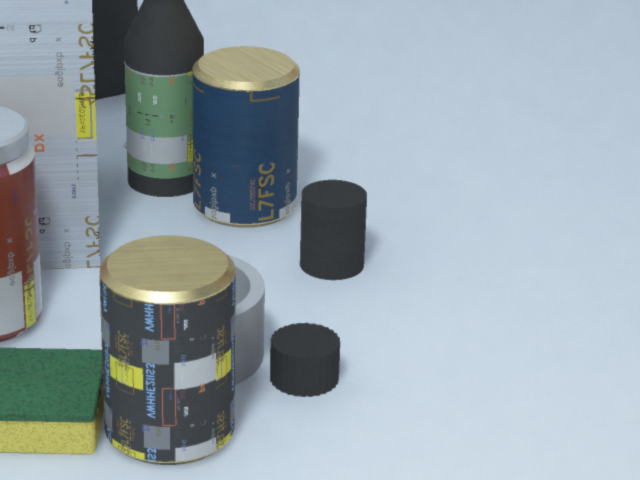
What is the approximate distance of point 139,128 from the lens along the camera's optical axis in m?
1.285

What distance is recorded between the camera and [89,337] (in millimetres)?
1125

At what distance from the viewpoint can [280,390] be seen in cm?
107.6

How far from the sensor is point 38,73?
113.7 cm

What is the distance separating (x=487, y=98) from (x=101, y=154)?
12.95 inches

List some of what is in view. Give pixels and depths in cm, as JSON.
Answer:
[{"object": "cylinder", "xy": [333, 229], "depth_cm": 118.2}]

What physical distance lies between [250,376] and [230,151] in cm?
20.4

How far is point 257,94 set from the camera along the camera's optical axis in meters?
1.215

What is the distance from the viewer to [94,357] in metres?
1.051

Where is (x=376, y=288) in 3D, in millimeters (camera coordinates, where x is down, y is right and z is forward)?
(32, 37, 1192)

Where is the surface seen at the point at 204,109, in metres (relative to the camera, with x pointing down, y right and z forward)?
(-0.089, -0.079, 1.232)

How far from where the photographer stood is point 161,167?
129.3cm

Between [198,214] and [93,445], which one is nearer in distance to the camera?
[93,445]

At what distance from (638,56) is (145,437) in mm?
743

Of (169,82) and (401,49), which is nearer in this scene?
(169,82)

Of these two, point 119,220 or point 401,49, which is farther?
point 401,49

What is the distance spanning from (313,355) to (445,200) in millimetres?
285

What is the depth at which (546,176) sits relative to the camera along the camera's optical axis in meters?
1.353
